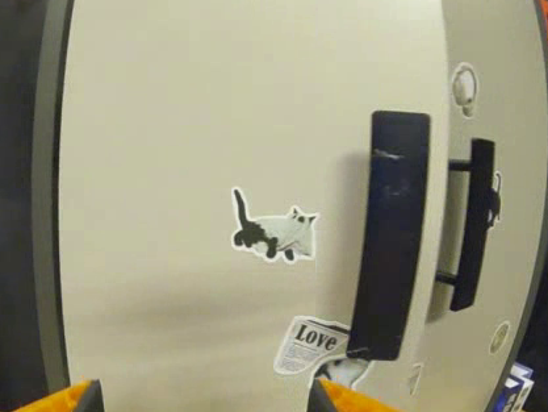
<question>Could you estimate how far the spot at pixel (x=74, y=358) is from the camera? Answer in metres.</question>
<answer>The depth of the spot at pixel (x=74, y=358) is 0.244 metres.</answer>
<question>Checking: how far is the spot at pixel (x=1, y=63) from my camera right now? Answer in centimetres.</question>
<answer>The distance between the lens and the spot at pixel (x=1, y=63) is 61.9 centimetres.</answer>
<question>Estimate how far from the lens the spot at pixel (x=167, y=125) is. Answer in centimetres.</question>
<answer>The distance between the lens and the spot at pixel (x=167, y=125) is 23.1 centimetres.</answer>
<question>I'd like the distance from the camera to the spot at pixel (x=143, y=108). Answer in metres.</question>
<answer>From the lens, the spot at pixel (x=143, y=108) is about 0.229 metres away.</answer>
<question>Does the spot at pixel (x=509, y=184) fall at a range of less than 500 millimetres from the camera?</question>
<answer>Yes.</answer>
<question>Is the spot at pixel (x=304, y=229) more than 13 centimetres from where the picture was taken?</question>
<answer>Yes.</answer>
